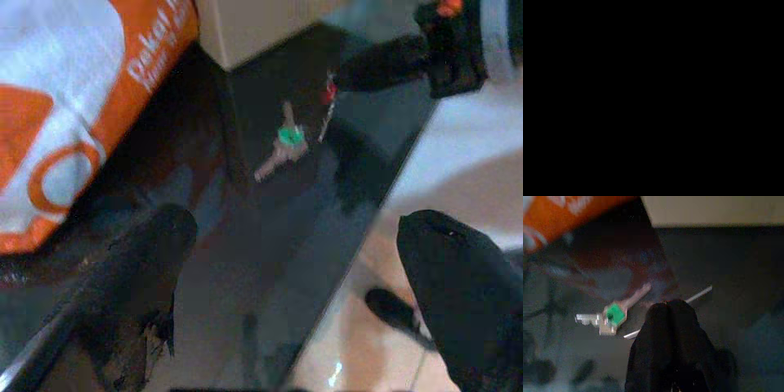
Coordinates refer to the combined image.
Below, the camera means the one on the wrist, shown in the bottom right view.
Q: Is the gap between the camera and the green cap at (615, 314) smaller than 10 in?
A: Yes.
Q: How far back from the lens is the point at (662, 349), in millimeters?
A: About 60 mm.
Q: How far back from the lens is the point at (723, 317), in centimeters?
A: About 11.5 cm.
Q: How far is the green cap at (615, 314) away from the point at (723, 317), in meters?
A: About 0.087 m.
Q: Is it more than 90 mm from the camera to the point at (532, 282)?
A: Yes.
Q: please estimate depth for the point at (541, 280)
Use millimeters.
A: About 193 mm.
